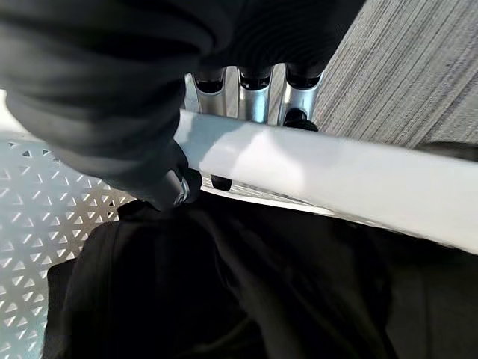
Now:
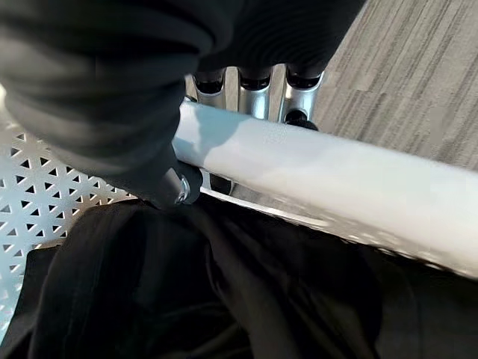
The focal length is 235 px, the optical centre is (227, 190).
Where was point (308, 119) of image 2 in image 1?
on the gripper
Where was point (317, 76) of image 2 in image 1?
on the gripper
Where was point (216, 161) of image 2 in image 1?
moved
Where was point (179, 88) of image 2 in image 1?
on the gripper
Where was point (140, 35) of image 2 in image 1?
on the gripper
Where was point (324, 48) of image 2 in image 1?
on the gripper
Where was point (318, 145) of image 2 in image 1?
moved
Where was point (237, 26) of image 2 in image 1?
on the gripper
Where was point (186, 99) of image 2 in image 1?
on the gripper
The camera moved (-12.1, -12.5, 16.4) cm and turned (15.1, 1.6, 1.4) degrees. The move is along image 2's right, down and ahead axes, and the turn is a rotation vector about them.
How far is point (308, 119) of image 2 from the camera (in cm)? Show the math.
Match in image 1: it moves with the camera, so can't triangulate
Depth by eye ≈ 13.3 cm
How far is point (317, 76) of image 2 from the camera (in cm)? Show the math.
Match in image 1: it moves with the camera, so can't triangulate
Depth by eye ≈ 10.7 cm
